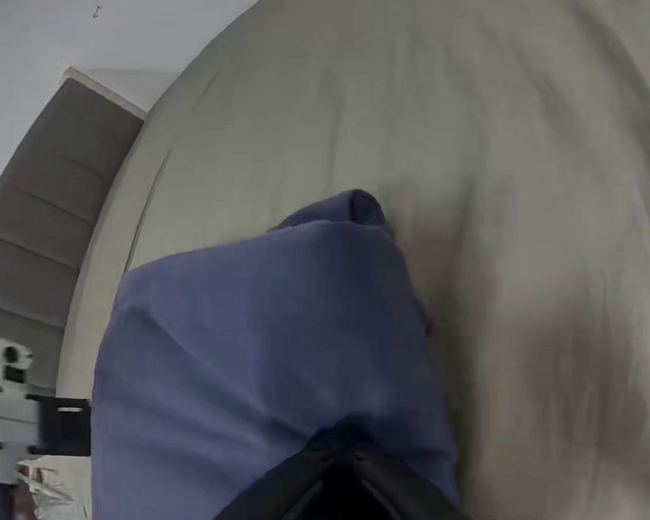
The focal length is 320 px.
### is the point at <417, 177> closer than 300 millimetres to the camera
yes

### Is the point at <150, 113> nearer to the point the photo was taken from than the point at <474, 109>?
no

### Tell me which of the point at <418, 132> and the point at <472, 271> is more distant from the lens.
the point at <418, 132>

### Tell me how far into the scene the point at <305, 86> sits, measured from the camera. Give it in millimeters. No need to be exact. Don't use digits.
two hundred thirty-one millimetres

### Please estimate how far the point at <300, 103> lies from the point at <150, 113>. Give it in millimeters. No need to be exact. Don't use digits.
one thousand four millimetres

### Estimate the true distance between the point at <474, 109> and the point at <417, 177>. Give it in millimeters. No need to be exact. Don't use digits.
forty-four millimetres

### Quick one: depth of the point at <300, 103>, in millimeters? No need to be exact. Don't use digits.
two hundred twenty-three millimetres

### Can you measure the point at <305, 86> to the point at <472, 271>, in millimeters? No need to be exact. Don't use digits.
two hundred four millimetres

